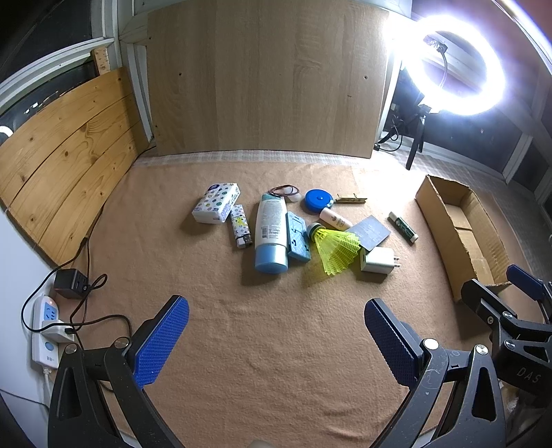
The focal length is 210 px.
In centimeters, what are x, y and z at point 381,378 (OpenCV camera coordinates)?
(12.9, 17.7, 19.4)

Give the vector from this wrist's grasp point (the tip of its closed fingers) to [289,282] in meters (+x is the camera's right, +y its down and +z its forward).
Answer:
(0.017, 0.028, 0.147)

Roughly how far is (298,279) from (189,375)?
0.190 metres

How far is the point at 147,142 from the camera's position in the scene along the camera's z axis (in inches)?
20.03

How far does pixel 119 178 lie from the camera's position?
40.8 centimetres

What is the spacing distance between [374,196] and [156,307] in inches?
16.78

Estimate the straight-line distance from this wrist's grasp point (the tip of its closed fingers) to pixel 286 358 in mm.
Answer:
138

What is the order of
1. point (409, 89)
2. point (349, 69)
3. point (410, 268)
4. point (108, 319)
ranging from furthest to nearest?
point (409, 89)
point (349, 69)
point (410, 268)
point (108, 319)

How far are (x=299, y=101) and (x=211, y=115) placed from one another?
0.662 feet

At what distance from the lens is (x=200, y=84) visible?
14.27 inches

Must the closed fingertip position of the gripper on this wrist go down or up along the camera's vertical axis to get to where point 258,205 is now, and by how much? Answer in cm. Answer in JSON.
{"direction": "up", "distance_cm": 8.6}

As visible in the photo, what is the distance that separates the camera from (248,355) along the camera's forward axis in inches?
8.53

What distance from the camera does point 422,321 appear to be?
23.7cm

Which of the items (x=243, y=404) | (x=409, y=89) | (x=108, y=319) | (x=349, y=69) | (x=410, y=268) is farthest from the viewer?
(x=409, y=89)

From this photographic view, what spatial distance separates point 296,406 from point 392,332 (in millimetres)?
186

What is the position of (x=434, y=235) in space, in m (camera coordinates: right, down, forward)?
(0.303, 0.000, 0.329)

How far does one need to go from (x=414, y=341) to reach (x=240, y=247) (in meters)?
0.264

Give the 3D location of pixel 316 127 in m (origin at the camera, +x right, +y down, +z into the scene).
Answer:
(0.092, -0.249, 0.440)

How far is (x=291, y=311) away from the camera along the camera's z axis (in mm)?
253

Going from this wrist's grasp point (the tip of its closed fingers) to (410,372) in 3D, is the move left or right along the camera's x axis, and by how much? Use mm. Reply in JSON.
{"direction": "right", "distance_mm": 50}

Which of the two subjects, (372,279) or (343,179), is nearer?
(372,279)

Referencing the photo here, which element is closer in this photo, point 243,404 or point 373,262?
point 243,404

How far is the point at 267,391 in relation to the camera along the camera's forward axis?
0.191 metres

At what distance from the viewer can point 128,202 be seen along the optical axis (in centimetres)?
36.4

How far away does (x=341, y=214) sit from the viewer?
356 mm

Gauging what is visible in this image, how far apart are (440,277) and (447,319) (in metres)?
0.076

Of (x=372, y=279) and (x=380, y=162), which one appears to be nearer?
(x=372, y=279)
